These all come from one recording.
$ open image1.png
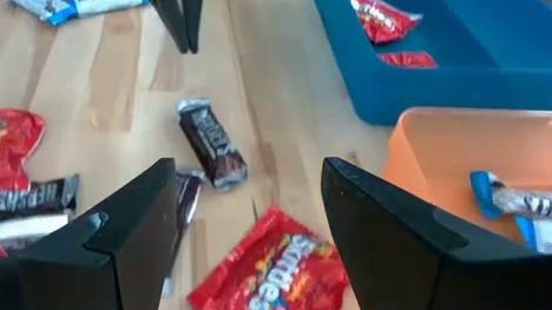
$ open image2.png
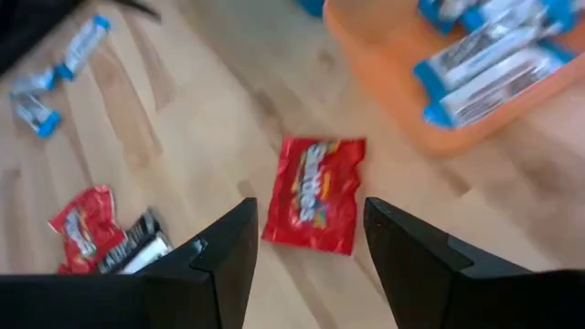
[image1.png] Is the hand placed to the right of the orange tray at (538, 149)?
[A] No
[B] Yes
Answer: A
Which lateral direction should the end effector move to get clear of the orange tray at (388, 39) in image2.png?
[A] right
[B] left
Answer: B
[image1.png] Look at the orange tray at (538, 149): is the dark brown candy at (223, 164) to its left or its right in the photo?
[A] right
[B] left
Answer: B
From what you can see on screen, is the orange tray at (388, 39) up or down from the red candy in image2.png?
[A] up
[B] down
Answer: A
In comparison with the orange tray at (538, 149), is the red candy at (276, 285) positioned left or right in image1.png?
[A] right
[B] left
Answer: B
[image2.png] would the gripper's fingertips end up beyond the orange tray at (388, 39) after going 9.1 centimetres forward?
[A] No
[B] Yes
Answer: A
